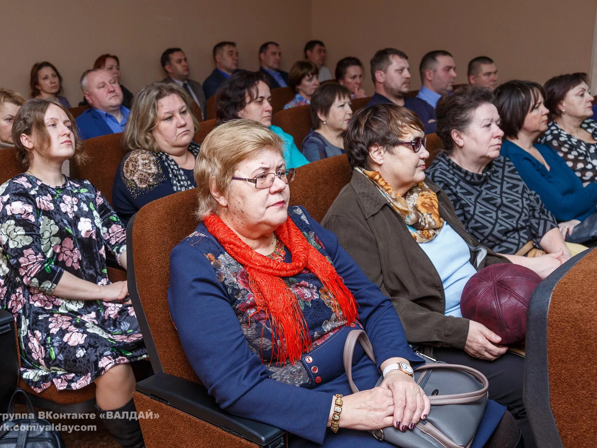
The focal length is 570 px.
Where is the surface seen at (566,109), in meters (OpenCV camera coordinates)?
(1.45, -0.62, 3.13)

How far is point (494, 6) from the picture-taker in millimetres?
6326

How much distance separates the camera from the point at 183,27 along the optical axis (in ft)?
20.4

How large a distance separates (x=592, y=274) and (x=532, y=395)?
266 mm

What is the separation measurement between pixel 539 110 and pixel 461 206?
2.74 feet

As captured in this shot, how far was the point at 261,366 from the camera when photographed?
1302mm

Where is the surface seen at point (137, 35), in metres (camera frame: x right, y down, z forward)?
(-1.62, -1.91, 5.76)

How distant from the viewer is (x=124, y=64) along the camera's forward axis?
5686 mm

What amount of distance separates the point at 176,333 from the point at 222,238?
0.26m

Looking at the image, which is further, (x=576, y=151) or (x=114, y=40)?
(x=114, y=40)

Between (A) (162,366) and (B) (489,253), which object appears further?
(B) (489,253)

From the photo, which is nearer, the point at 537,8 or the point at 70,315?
the point at 70,315

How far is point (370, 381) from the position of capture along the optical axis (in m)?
1.46

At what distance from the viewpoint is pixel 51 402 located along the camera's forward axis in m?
1.78

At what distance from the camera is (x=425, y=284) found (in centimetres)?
178

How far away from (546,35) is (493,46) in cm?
56

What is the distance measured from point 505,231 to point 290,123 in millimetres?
1742

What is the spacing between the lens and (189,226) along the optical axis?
1.52m

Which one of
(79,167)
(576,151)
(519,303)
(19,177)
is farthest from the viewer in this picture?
(576,151)

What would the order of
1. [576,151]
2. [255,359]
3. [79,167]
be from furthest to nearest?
[576,151]
[79,167]
[255,359]

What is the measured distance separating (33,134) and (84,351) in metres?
0.81

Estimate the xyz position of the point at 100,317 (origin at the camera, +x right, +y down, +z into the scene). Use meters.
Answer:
(-0.70, 0.33, 2.00)

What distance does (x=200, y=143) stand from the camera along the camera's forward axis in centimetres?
285
